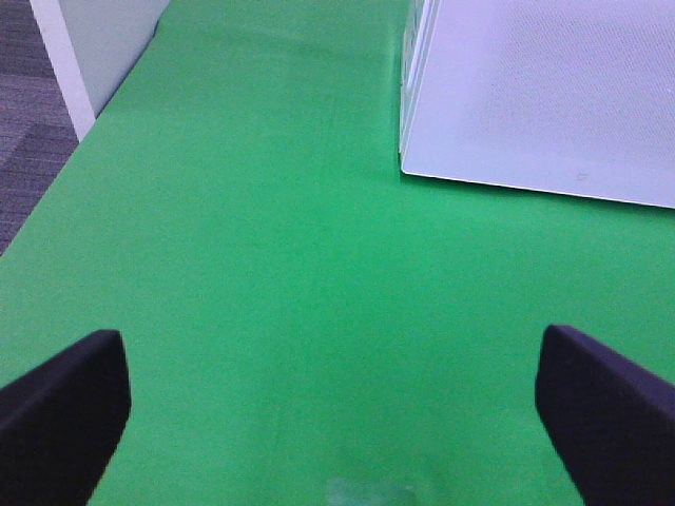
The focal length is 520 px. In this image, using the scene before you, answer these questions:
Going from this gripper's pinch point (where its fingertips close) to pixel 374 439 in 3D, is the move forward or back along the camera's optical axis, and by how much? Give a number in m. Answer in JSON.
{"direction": "forward", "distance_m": 0.239}

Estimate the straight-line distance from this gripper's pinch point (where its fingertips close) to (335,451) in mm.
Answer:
260

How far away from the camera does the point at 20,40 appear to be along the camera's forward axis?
2526 mm

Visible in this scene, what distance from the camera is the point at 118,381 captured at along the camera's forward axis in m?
0.114

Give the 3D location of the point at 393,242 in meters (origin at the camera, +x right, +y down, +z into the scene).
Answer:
(0.054, 0.012, 0.477)

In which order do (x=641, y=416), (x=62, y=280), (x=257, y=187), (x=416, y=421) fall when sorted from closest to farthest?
1. (x=641, y=416)
2. (x=416, y=421)
3. (x=62, y=280)
4. (x=257, y=187)

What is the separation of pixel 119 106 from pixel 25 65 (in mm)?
2228

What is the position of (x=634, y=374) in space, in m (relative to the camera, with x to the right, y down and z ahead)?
(0.055, 0.026, 0.096)

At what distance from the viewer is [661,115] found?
0.452 m

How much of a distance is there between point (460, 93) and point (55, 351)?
380mm

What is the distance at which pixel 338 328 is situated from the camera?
415mm

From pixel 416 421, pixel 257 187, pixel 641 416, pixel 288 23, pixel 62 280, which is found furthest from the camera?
pixel 288 23

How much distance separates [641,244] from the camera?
19.40 inches

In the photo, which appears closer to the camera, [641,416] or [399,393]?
[641,416]

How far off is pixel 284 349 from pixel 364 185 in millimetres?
197

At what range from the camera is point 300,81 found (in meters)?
0.637

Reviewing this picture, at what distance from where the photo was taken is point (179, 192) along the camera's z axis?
50.7 cm

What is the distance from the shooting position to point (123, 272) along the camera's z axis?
1.447 feet

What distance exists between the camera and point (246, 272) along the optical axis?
44.7 cm

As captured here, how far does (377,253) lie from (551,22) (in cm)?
23.0

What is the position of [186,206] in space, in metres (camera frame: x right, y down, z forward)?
(-0.142, -0.023, 0.494)

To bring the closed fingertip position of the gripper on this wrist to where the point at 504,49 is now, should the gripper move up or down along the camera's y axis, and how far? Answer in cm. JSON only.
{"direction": "up", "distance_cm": 17.5}

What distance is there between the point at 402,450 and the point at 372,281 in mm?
140

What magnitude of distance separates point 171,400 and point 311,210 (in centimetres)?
21.1

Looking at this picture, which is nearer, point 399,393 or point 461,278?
point 399,393

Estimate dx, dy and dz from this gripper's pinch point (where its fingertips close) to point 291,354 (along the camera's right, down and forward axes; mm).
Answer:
(-33, 64, 277)

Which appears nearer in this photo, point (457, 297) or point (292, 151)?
point (457, 297)
